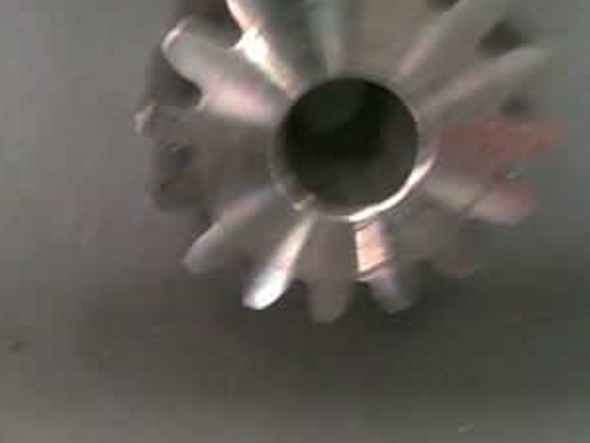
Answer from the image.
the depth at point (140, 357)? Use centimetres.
11.5cm.
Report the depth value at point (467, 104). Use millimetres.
77mm.
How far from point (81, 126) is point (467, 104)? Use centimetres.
4.9cm.
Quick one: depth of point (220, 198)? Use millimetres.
78mm.
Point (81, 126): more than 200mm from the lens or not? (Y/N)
N.
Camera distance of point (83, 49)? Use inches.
3.7in.
